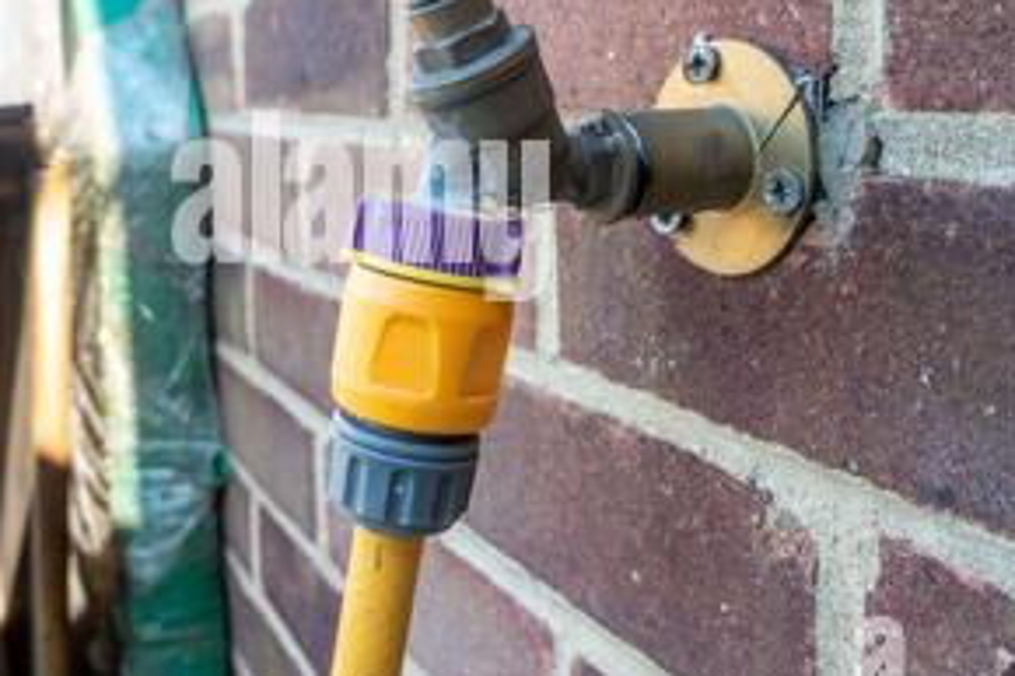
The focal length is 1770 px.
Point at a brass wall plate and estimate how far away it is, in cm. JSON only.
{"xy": [775, 148], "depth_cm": 44.1}
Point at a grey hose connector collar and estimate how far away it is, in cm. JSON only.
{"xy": [400, 478], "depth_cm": 42.9}
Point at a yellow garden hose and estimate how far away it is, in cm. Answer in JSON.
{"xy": [372, 635], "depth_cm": 45.9}
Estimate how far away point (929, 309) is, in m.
0.404
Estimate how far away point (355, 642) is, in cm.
46.1
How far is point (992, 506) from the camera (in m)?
0.391
